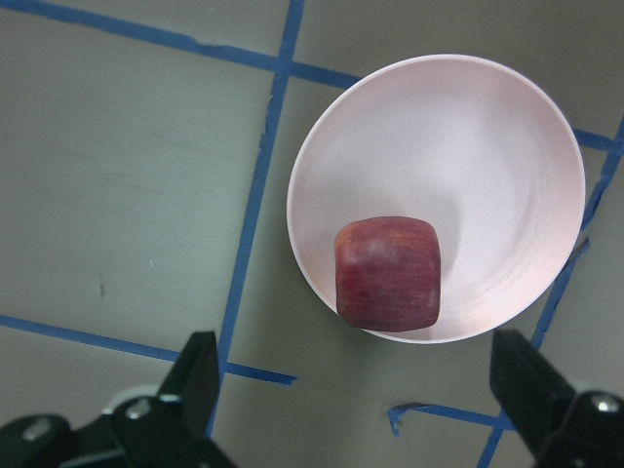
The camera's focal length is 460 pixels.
Query: Going 5 cm along the direction the fingers point: short of the apple still?
(a) Yes (b) No
Result: a
Query: how far is the hand from the bowl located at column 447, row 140 at the finger tips
(a) 9.3 cm (b) 6.4 cm (c) 13.7 cm (d) 20.1 cm
Result: d
Query: how far up or down should you move the gripper, in its own frame, to line up on the apple?
Result: 0.3 cm up
Query: What's the left-right separation from the fingertips to the apple?
(a) 2.5 cm right (b) 2.5 cm left
Result: a
